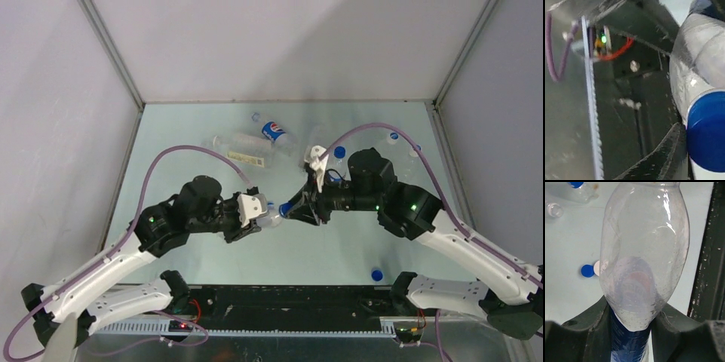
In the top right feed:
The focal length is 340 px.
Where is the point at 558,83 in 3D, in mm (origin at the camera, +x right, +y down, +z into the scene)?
(-115, -9, 579)

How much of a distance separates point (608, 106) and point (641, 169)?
1.420ft

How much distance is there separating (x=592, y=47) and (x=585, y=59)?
22mm

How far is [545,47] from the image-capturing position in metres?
0.613

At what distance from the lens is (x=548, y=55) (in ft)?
1.953

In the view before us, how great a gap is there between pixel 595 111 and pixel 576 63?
0.303ft

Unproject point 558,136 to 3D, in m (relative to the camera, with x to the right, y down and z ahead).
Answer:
(-0.107, 0.069, 0.544)

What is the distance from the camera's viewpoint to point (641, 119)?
0.500 m

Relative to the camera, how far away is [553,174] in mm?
527

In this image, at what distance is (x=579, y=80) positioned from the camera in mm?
565

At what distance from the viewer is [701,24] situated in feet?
0.621

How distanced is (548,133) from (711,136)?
17.88 inches

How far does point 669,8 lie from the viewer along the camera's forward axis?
548 mm

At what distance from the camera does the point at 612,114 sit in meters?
0.520

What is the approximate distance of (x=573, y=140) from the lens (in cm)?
53.3

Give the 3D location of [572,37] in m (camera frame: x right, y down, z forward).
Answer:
(-0.098, -0.086, 0.600)

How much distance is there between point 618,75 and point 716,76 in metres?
0.386
